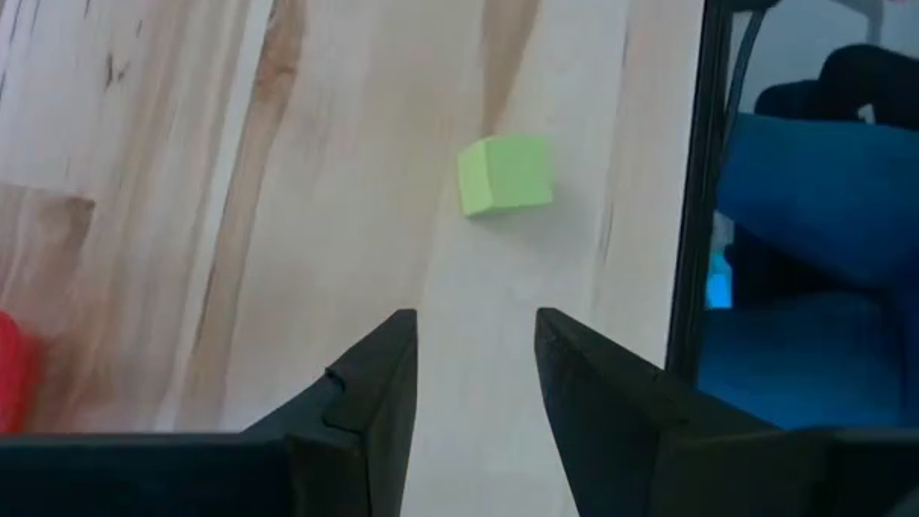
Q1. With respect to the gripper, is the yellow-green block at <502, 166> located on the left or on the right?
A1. right

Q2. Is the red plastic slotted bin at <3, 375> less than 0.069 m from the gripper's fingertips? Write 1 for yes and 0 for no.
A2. 0

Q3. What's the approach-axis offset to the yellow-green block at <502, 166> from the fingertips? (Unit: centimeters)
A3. 10.5

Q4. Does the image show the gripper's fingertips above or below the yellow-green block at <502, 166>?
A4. below

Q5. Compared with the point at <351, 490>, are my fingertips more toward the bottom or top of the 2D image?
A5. top

